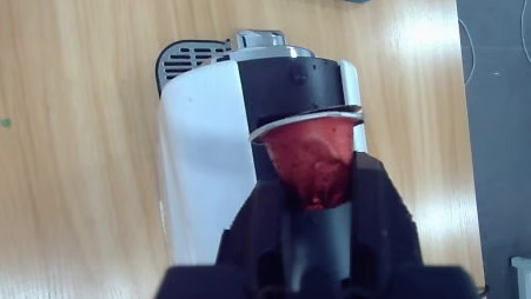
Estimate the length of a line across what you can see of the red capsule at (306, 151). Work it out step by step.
Real size ≈ 2.6 cm
Endpoints: (306, 118), (306, 208)
Size in pixels = 208 - 118 = 90 px
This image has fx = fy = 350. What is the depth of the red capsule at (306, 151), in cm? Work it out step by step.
Depth = focal length · real size / size in pixels = 350 · 2.6 / 90 = 10.1 cm
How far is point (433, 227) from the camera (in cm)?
47.9
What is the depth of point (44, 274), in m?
0.287
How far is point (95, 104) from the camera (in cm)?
30.3
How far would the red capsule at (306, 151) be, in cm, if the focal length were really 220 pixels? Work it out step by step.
Depth = focal length · real size / size in pixels = 220 · 2.6 / 90 = 6.4 cm
